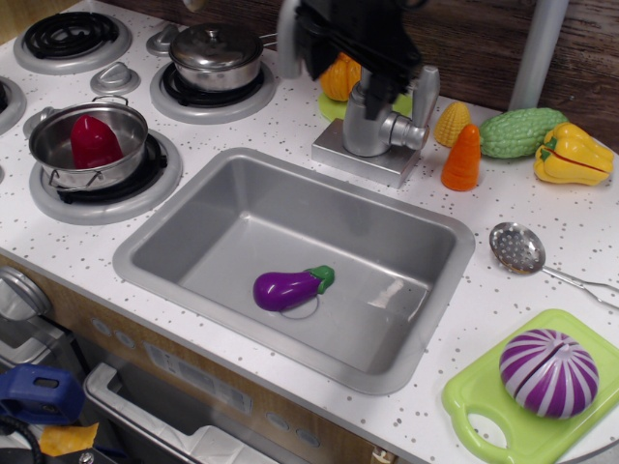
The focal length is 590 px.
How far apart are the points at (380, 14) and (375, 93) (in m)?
0.048
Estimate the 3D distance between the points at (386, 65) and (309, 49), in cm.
6.2
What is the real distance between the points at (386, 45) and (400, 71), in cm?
2.1
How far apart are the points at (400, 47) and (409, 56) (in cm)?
0.8
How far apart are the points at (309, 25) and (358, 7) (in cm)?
6.0
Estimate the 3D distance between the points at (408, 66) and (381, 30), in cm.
3.2
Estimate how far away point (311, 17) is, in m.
0.387
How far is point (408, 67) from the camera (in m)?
0.351
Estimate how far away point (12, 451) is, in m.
0.269
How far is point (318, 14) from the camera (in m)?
0.372
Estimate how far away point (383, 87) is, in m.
0.369
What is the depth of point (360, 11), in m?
0.338
